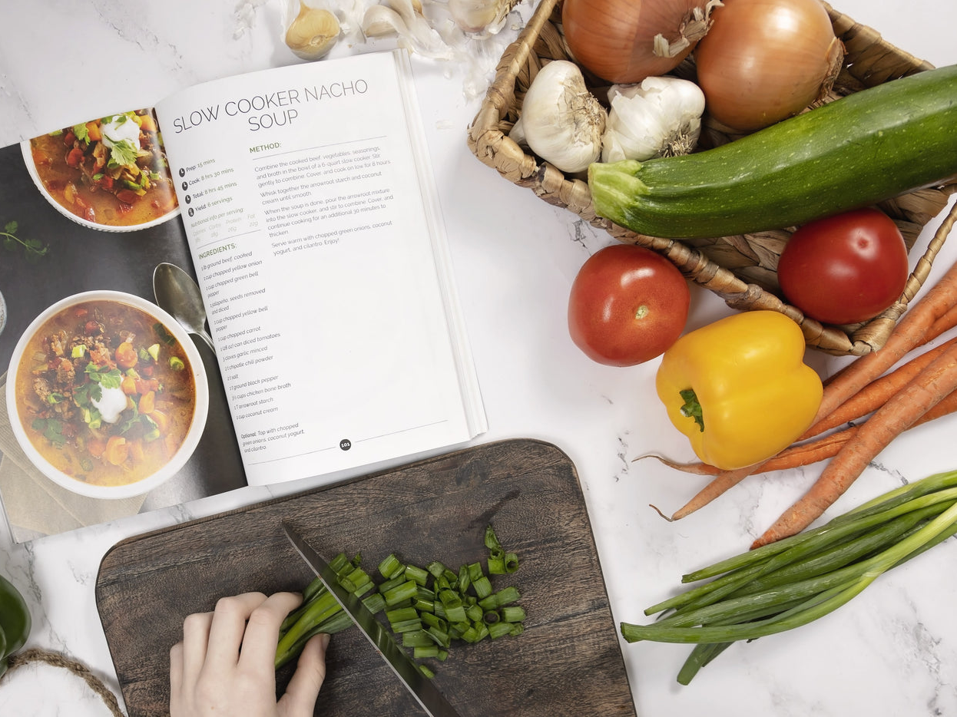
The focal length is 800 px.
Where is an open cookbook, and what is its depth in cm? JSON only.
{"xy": [206, 295], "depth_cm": 50.3}
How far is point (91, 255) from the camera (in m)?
0.509
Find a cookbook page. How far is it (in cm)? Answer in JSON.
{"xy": [319, 265], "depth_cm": 49.8}
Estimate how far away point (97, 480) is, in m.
0.517
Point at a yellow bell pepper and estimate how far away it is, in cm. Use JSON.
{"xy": [739, 388], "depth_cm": 45.0}
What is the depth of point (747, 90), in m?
0.426
